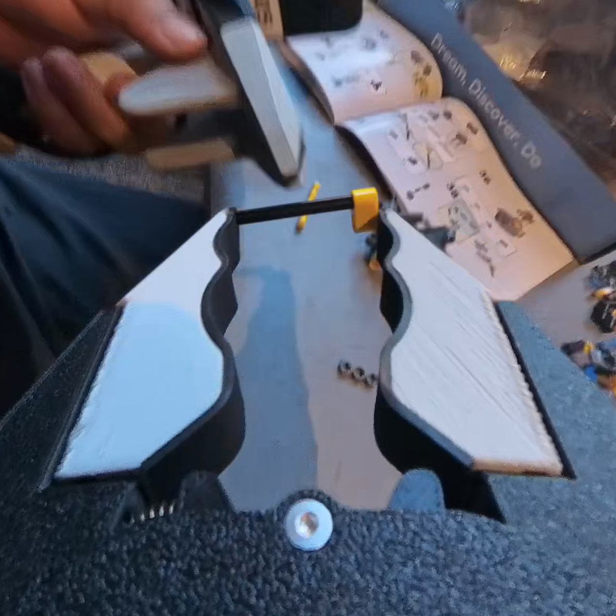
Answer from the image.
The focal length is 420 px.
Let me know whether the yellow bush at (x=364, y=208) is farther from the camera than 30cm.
No.

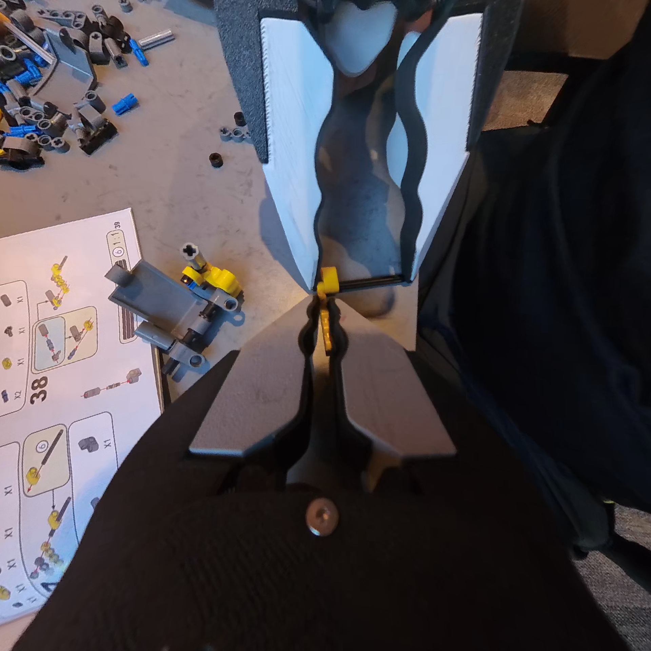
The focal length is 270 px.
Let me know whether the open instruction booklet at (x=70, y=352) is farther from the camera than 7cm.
Yes.

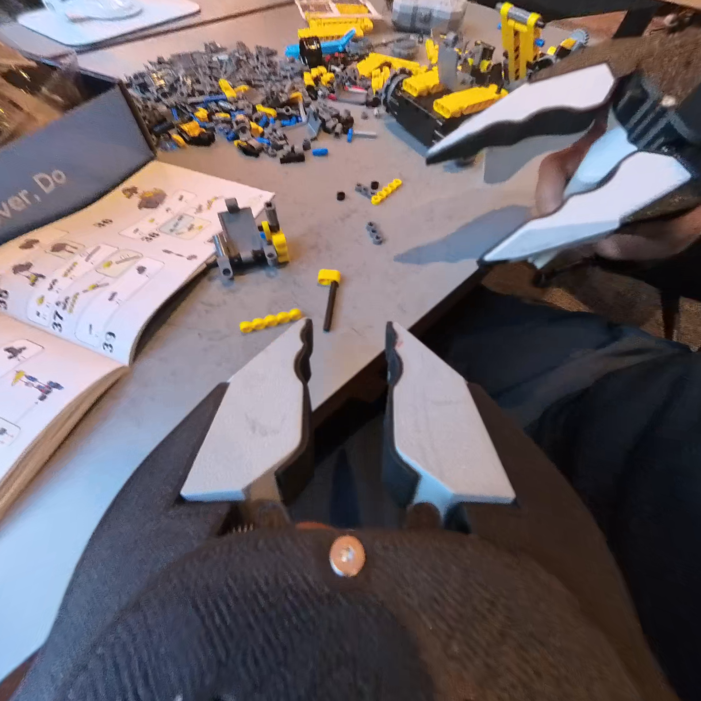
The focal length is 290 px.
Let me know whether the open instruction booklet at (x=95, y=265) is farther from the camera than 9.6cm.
Yes.

